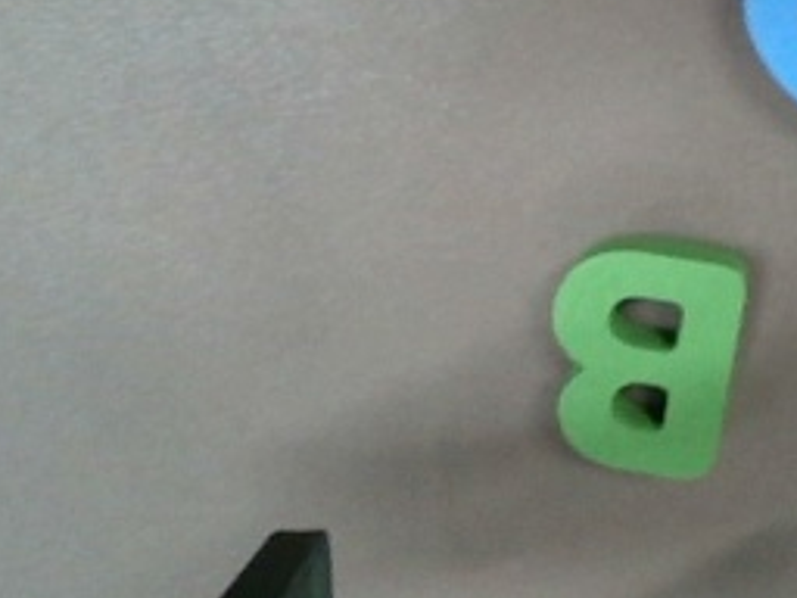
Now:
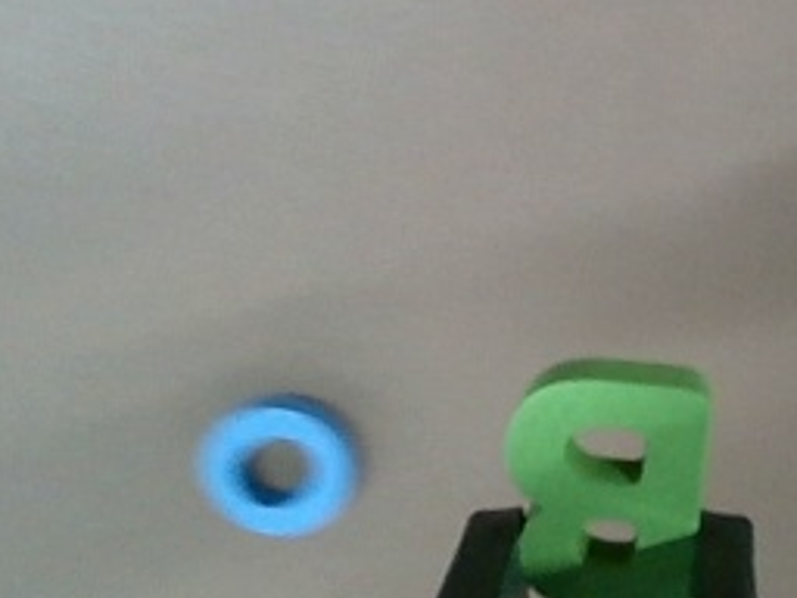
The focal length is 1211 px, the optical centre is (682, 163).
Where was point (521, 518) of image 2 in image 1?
on the gripper
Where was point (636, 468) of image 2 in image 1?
moved
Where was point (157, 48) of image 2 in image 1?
out of view
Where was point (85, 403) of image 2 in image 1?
out of view
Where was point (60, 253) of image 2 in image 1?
out of view
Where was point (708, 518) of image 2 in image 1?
on the gripper
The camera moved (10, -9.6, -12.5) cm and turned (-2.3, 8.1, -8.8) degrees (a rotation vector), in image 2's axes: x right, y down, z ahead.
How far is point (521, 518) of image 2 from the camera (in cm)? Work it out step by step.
Same point in image 1: it moves with the camera, so can't triangulate
Depth by eye ≈ 15.4 cm
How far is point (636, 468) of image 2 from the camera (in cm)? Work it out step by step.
Same point in image 1: it moved, so can't triangulate
Depth by eye ≈ 15.3 cm
